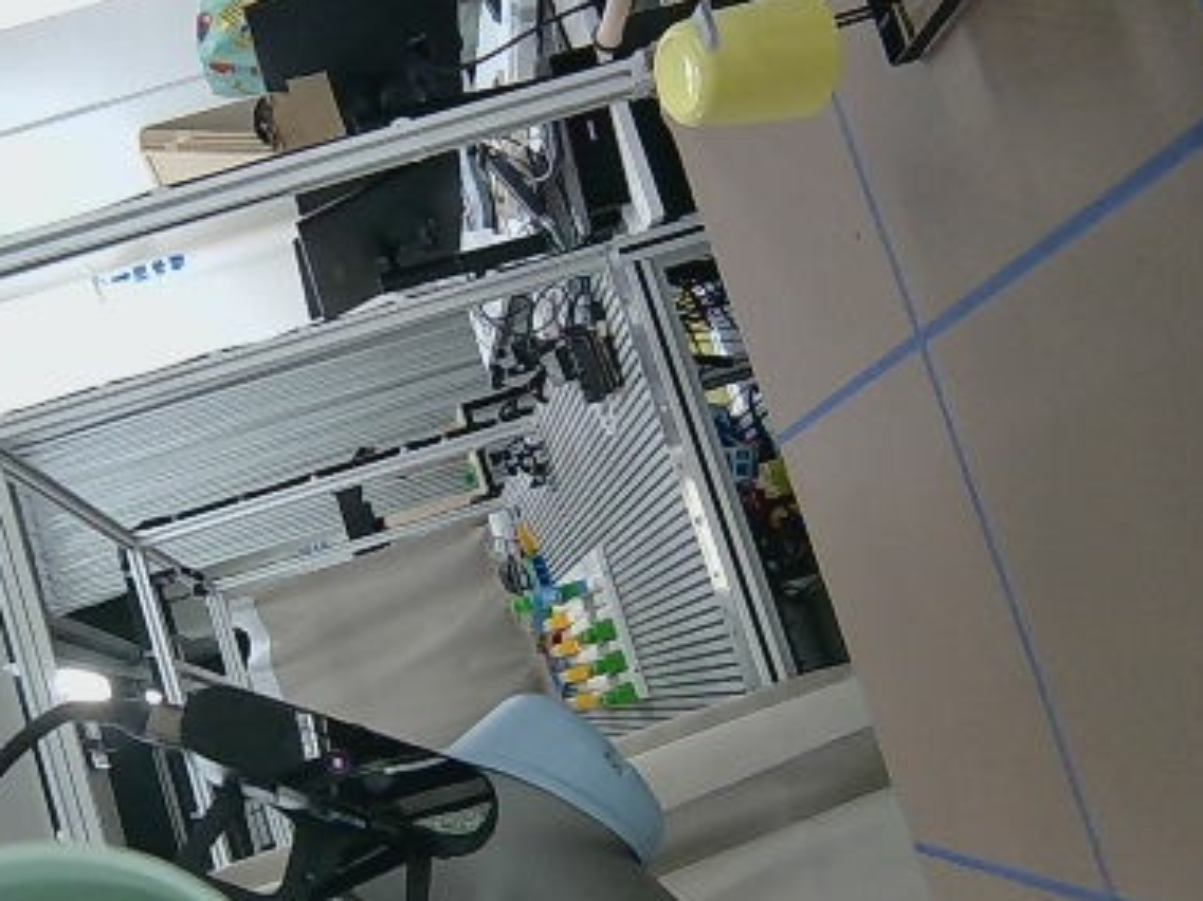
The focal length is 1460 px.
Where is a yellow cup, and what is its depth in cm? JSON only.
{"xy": [760, 58], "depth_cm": 81.2}
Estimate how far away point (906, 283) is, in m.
1.012
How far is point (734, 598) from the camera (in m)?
2.013
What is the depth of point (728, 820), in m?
1.883
